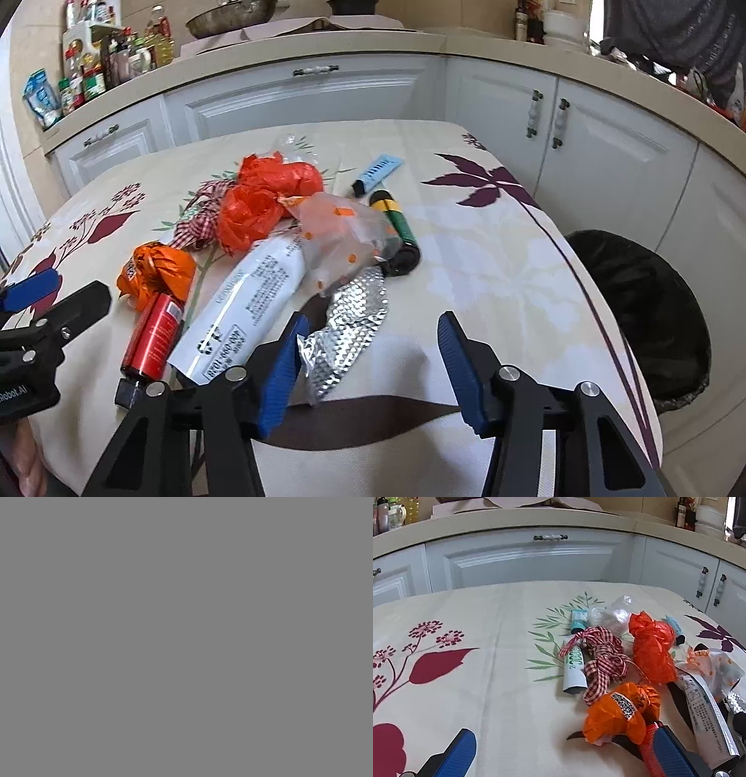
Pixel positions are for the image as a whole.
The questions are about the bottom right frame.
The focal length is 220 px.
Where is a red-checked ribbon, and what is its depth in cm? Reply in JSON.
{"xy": [602, 662], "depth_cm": 19.9}
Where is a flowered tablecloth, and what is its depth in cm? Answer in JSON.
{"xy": [489, 680], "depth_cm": 20.0}
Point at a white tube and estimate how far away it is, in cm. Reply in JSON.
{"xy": [706, 716], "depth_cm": 14.1}
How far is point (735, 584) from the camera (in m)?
0.52
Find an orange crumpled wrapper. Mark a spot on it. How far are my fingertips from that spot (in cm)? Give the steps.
Where the fingertips would meet: at (563, 727), depth ≈ 13.1 cm
Orange crumpled wrapper: at (620, 714), depth ≈ 13.4 cm
Ahead = object depth − fingertip depth = 13.4 − 13.1 = 0.3 cm
Right of the fingertips ≈ 3.6 cm
Down from the fingertips ≈ -0.7 cm
Straight-line distance = √(ahead² + right² + down²) = √(0.3² + 3.6² + (-0.7)²) = 3.7 cm
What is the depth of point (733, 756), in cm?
10.5
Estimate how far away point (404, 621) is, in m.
0.30
